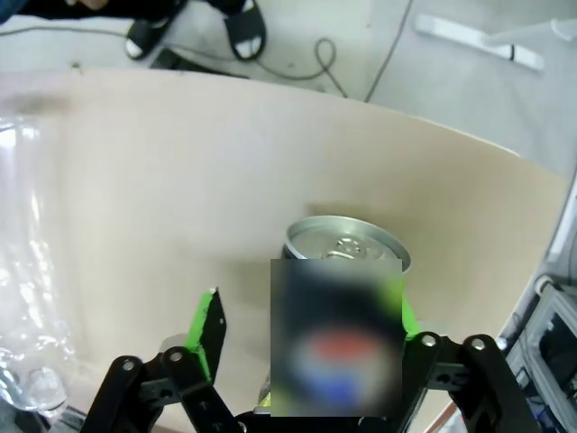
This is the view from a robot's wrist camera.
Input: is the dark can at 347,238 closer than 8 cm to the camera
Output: Nope.
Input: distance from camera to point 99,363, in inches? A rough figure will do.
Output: 9 in.
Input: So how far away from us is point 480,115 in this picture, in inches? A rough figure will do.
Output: 33 in.
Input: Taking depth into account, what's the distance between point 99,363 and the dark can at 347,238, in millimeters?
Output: 223 mm.
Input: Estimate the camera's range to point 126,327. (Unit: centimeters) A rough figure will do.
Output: 20 cm.
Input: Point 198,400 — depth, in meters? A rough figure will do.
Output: 0.08 m.
